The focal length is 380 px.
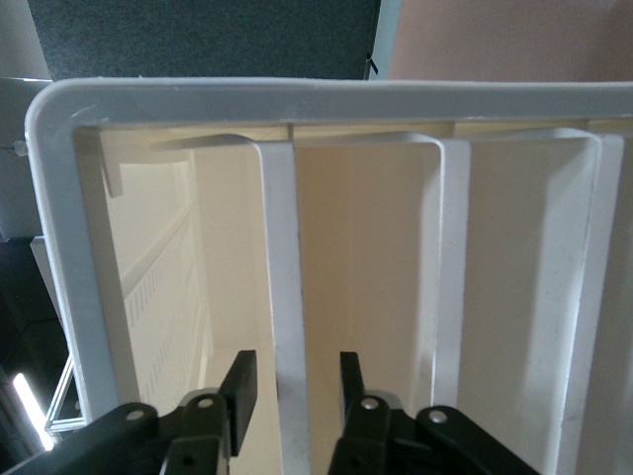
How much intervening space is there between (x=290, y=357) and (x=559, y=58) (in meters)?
0.30

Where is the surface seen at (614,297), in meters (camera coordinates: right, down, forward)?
(0.156, 0.029, 0.201)

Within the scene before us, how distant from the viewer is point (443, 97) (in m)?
0.13

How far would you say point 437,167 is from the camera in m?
0.15

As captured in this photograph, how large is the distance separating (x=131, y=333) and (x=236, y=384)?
0.162 ft

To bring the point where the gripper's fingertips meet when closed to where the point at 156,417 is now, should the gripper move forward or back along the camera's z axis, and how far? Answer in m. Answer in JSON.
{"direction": "back", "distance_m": 0.051}

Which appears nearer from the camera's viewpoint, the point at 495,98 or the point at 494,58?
the point at 495,98

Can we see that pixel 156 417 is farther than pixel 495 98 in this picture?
No

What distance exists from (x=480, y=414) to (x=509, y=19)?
0.32 m

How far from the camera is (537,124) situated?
15.3 cm

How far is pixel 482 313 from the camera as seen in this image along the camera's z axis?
204 millimetres

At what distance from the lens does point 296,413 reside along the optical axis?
14.4 cm

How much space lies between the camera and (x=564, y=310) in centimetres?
17.6

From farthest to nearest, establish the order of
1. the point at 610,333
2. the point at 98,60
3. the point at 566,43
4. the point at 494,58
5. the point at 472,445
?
1. the point at 98,60
2. the point at 494,58
3. the point at 566,43
4. the point at 610,333
5. the point at 472,445

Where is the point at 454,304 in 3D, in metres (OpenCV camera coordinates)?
(0.054, 0.025, 0.155)

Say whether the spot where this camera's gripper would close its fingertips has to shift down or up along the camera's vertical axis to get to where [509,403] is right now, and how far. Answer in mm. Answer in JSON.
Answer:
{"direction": "down", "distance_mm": 27}

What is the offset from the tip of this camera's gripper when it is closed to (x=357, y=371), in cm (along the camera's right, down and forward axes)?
(2.4, -1.4, -2.2)

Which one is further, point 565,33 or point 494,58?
point 494,58

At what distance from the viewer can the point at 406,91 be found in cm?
13.0

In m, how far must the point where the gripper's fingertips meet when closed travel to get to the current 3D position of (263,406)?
0.07

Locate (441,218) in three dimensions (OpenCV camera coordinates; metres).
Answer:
(0.047, -0.009, 0.147)

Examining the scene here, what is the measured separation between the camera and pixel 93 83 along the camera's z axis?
109 mm

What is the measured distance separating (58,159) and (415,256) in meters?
0.14

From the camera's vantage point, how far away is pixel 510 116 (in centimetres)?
14.1

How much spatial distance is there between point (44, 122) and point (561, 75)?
322 millimetres

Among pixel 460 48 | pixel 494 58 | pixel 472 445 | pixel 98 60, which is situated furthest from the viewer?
pixel 98 60

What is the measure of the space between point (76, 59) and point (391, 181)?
1455 millimetres
